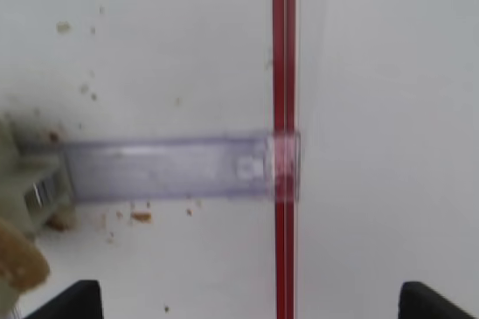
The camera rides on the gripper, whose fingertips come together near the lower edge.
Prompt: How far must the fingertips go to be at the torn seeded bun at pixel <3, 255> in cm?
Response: 9.2 centimetres.

